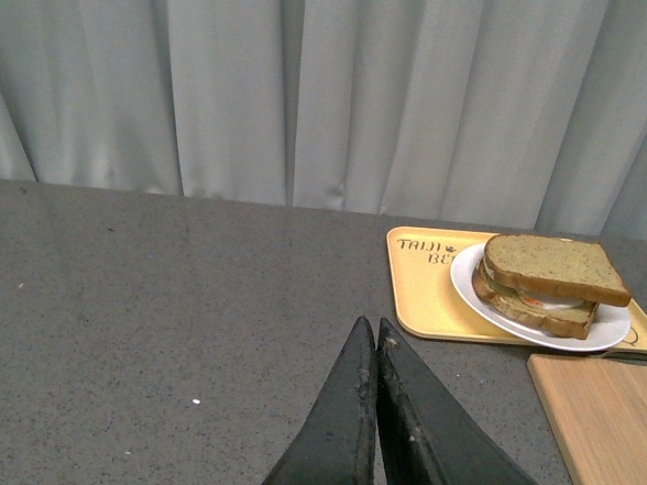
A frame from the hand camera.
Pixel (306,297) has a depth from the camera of 53.4 cm.
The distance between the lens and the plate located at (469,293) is 51.4 cm.
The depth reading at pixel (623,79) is 59.1 cm.
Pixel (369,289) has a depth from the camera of 55.6 cm.
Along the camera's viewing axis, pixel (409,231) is 66.9 cm out.
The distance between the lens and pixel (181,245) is 61.1 cm.
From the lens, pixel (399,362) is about 8.0 cm away.
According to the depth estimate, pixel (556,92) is 59.0 cm from the camera.
